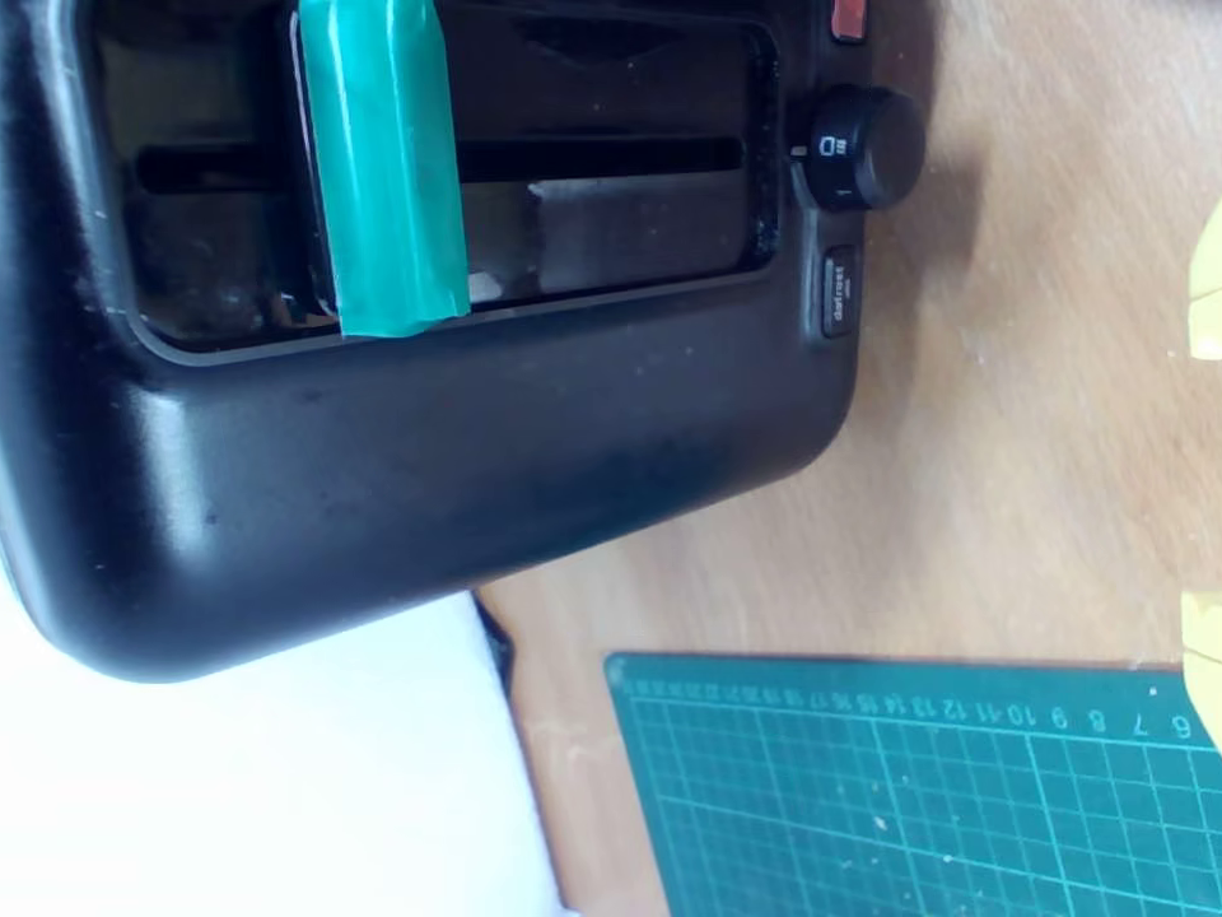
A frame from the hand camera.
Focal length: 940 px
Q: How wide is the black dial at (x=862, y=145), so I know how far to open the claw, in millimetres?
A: 35 millimetres
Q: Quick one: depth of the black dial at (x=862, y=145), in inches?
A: 10.6 inches
